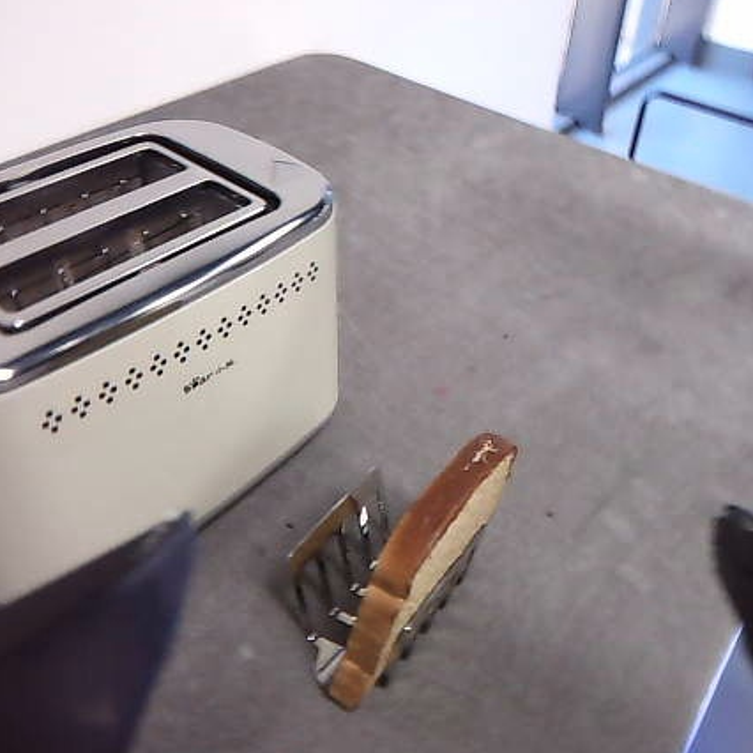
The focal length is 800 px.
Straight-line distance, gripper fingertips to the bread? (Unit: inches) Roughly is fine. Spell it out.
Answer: nine inches
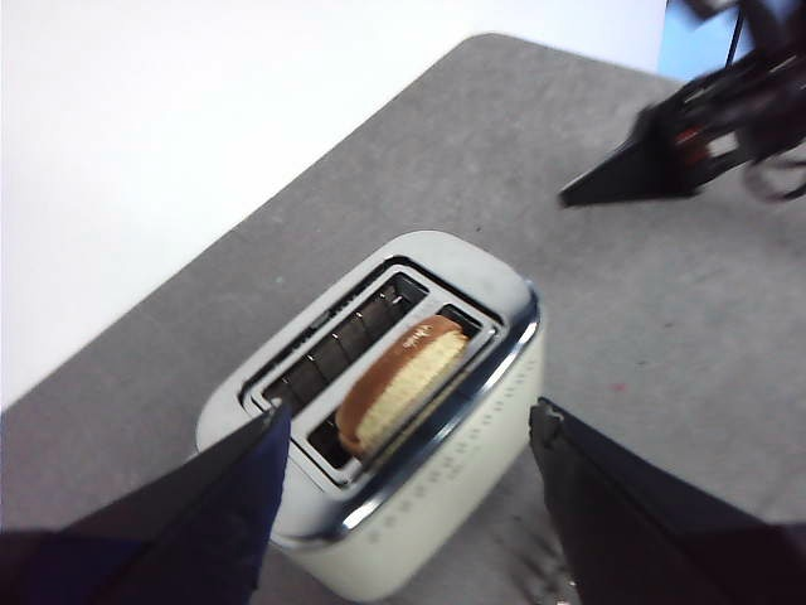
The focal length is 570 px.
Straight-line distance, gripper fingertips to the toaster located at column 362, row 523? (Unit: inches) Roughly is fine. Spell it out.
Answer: ten inches
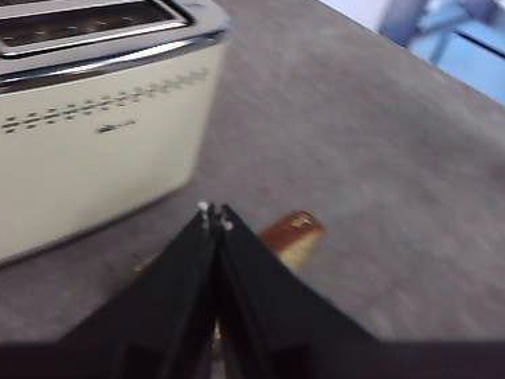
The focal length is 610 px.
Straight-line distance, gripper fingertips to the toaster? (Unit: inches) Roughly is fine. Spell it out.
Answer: eleven inches
